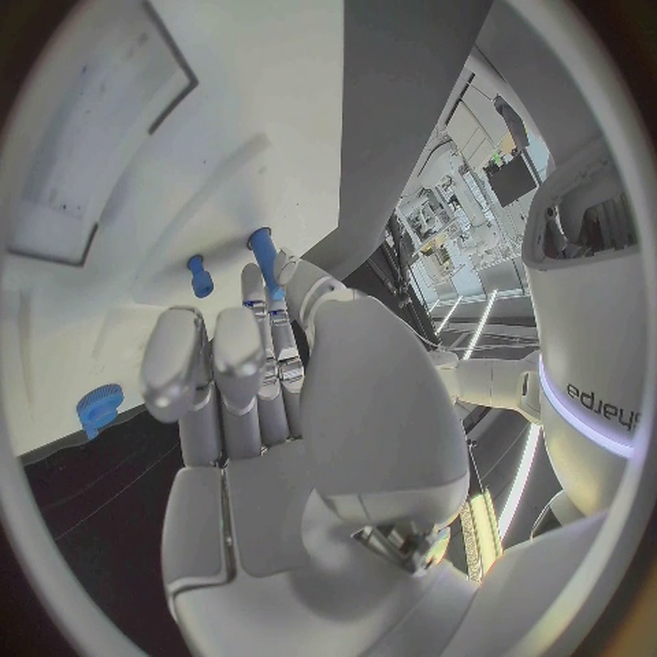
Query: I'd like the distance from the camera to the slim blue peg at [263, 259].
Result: 5.0 in
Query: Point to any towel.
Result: I don't see any towel in this image.
